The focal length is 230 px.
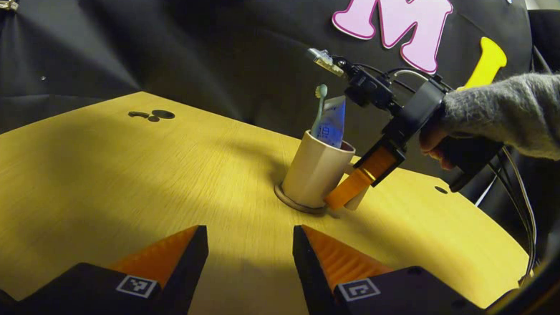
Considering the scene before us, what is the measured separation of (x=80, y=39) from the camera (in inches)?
12.84

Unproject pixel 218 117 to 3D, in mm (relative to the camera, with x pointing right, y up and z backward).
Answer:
(-155, 114, -550)

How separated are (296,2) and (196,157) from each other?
1.388ft

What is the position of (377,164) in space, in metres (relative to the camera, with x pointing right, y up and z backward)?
(0.114, -0.012, -0.254)

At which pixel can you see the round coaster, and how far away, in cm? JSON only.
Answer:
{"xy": [287, 200], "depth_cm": 30.6}

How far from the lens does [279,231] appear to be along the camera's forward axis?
0.247m

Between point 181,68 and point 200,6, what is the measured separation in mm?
179

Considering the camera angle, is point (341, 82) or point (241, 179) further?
point (341, 82)

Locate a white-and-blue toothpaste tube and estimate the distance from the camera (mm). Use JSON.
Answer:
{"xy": [331, 124], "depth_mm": 291}

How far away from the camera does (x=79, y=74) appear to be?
37.9 cm

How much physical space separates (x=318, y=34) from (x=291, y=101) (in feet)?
0.648

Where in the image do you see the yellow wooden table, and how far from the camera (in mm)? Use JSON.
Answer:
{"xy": [84, 180], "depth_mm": 184}

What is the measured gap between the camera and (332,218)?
0.306 meters

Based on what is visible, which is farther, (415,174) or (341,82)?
(415,174)

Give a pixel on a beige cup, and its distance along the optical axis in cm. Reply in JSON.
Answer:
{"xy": [314, 170], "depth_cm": 29.0}

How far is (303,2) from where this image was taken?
1.288ft

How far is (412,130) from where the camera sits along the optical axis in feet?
0.686

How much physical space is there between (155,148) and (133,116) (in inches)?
5.47

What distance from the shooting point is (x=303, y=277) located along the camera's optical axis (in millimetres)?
111

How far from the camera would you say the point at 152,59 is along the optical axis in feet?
1.458

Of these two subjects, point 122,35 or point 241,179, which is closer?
point 241,179

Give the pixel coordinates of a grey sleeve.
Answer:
(520,108)
